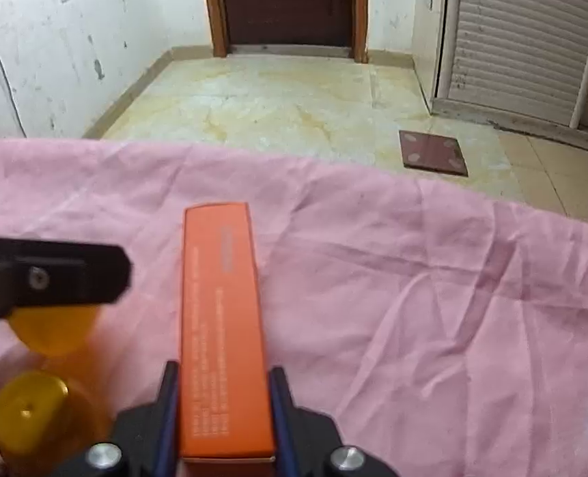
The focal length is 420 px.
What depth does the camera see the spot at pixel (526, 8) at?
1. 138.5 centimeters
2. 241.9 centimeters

1

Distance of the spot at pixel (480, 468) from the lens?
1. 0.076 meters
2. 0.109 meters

2

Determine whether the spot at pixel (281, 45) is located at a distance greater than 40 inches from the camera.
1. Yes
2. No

1

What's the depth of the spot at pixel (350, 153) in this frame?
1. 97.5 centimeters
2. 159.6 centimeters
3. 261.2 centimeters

2

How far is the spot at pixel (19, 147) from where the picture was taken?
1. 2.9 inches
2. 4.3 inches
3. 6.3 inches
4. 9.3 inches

4

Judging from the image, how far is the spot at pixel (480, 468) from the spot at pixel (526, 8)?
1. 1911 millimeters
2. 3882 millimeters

1

